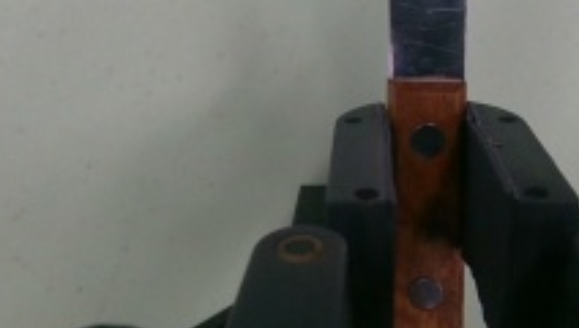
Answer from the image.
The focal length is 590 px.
I'm wondering how far the spot at pixel <402, 157> is from the spot at pixel <154, 105>. Give it in cm. Tell me briefly. Answer: approx 5.9 cm
Estimate the camera's range to the spot at pixel <430, 34>. Give it in cm. Tell me briefly. Answer: That's 8.8 cm.
Find the distance between the spot at pixel <192, 80> and the camera. Give it in cm. Tell me briefly. Answer: Maybe 13.0 cm.
How far away does the spot at pixel <285, 151> sit from the point where this was shot in cm? Tell me briefly. Answer: The depth is 13.6 cm.
the depth at the spot at pixel <402, 157> in cm? Tell me briefly. Answer: The spot at pixel <402, 157> sits about 9.2 cm away.
Measure how far the spot at pixel <203, 64> and the spot at pixel <192, 80> are from each other. Give it in cm. Tell me briefly. Answer: ~0.4 cm
What is the distance between the camera and the spot at pixel <154, 105> in cm? Tell me briefly. Answer: Estimated at 12.8 cm.
please estimate depth for the spot at pixel <203, 64>
Give it in cm. Tell me briefly. Answer: The camera is 13.0 cm from the spot at pixel <203, 64>.
